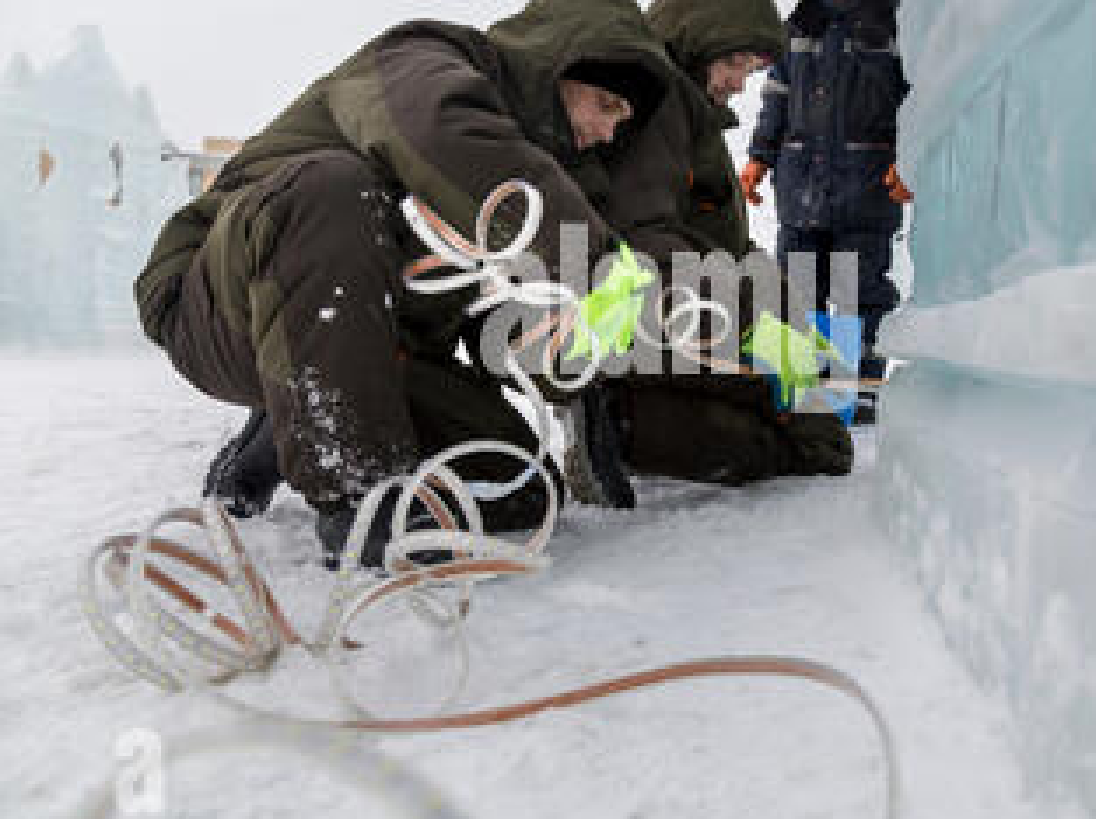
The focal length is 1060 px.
Which is farther from the spot the photo was taken from, the green hooded jacket near 691,124 or the green glove near 611,313? Answer in a sentence. Answer: Of the green hooded jacket near 691,124 and the green glove near 611,313, the one farther from the camera is the green hooded jacket.
I'm curious how wide the black winter boot near 597,449 is. Answer in a sentence. Answer: The width of the black winter boot near 597,449 is 0.12 m.
How much is the distance from the man in olive green jacket near 344,239 to the green glove near 611,313? Answer in a sentence. Answer: The green glove near 611,313 lies at a distance from the man in olive green jacket near 344,239 of about 0.41 m.
Looking at this photo, what's the depth of the black pants near 330,337? Answer in a sentence. Answer: From the viewpoint of this photo, the black pants near 330,337 is 1.56 m away.
Distance, the black pants near 330,337 to the green hooded jacket near 691,124? Answer in a sentence. Answer: The real-world distance between the black pants near 330,337 and the green hooded jacket near 691,124 is approximately 1.21 m.
